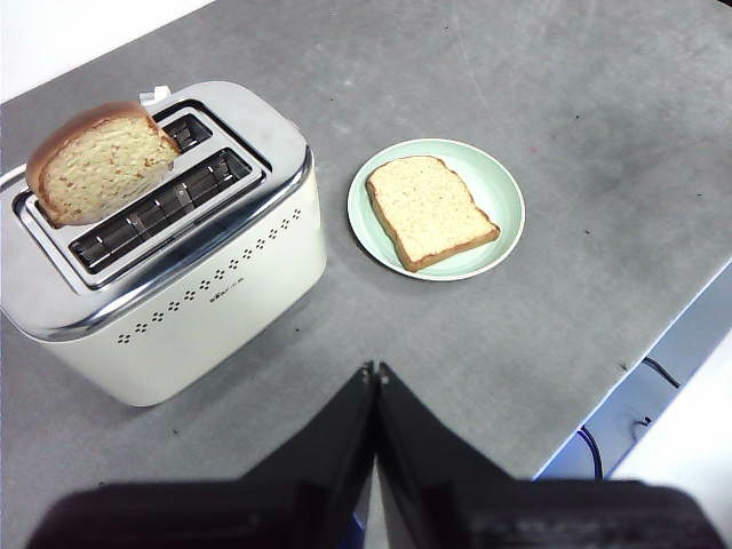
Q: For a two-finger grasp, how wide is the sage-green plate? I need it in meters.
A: 0.207 meters
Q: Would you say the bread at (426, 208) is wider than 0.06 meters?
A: yes
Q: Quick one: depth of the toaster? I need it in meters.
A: 0.364 meters
